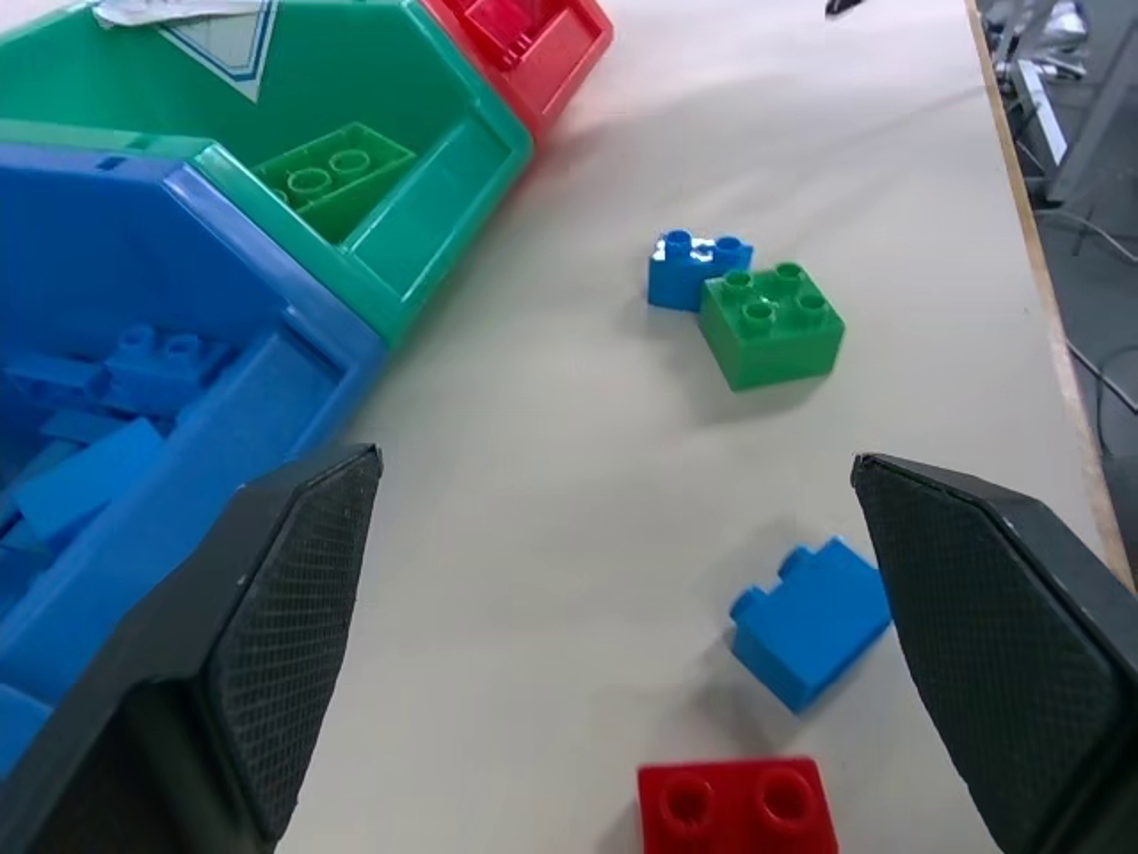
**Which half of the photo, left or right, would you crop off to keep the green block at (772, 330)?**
left

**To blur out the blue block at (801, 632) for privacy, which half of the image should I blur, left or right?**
right

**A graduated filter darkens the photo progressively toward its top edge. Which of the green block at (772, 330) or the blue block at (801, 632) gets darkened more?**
the green block

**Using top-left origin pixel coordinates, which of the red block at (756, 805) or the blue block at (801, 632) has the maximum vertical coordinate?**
the red block

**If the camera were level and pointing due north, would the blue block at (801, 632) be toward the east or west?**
east

